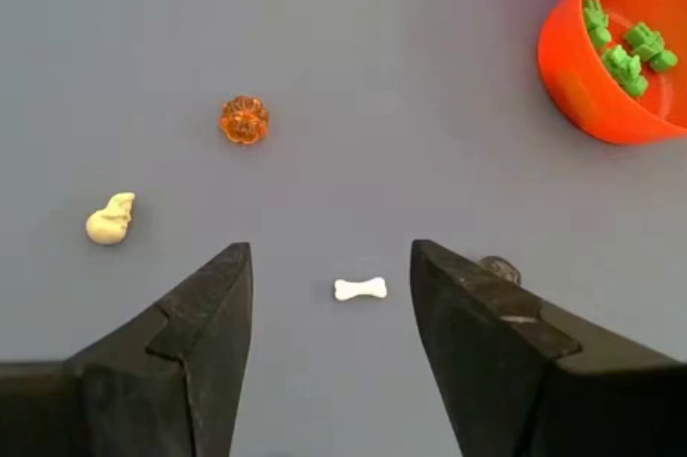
After mirroring the image left-to-right, would the white bone sit to the left or right of the white skull?
A. left
B. right
A.
Would turning the camera right swing it away from or toward the orange bowl at (612,105)?
A. toward
B. away from
A.
Would moving the white bone a bit to the right, as the camera sees it, bring it sideways closer to the white skull?
A. yes
B. no
B.
If you were aiming the camera, would you swing it right or left to put the orange bowl at (612,105) dead centre?
A. right
B. left
A.
